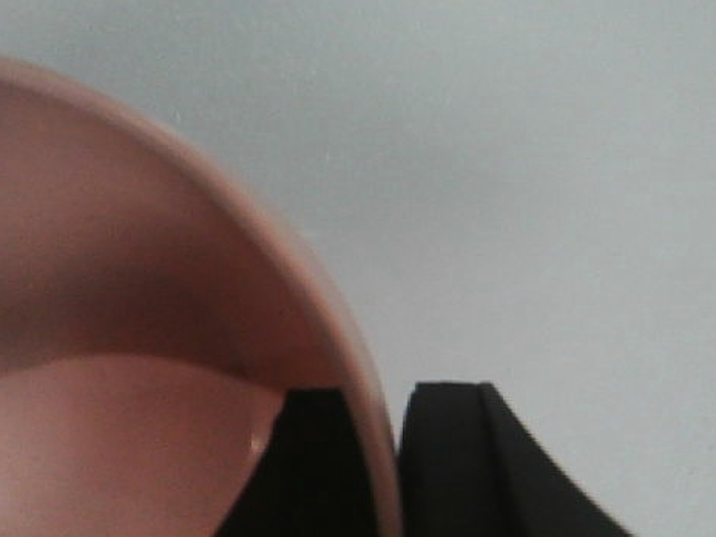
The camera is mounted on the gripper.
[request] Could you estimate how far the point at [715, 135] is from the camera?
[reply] 28.1 cm
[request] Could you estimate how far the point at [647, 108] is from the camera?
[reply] 28.2 cm
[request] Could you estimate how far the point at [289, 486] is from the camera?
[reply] 9.1 cm
